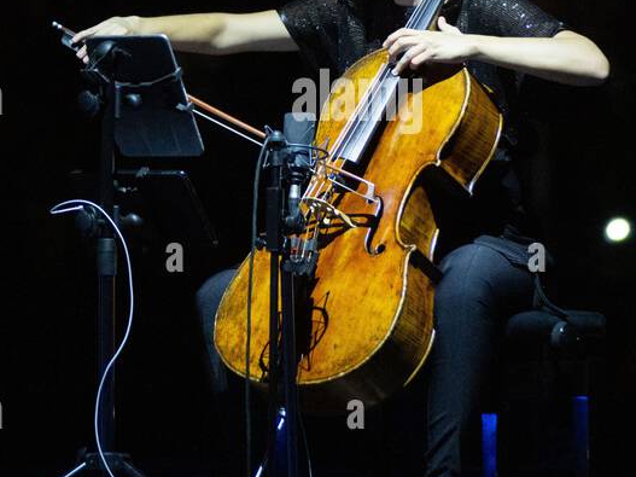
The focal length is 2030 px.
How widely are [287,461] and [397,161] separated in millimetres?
569

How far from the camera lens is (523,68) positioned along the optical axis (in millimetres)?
3794

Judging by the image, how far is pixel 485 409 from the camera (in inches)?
151

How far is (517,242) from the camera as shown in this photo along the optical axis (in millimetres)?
3954

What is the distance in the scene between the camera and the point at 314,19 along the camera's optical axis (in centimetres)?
427

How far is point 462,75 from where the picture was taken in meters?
3.73

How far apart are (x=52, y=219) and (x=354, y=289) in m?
4.31

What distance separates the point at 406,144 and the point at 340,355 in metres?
0.41

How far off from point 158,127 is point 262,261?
0.36 m

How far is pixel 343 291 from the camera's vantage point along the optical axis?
3.62 metres

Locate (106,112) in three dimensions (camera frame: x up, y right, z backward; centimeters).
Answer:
(22, -37, -360)

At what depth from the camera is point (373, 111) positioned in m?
3.74

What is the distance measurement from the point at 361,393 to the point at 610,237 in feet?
45.9

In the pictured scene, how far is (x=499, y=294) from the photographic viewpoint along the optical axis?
3757 millimetres

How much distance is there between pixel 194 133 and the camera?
3555mm

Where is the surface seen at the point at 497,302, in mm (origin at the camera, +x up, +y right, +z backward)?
(-118, 332, -3756)

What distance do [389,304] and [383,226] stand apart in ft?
0.48

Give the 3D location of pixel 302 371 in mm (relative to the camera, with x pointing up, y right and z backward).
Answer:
(-235, -28, -3627)
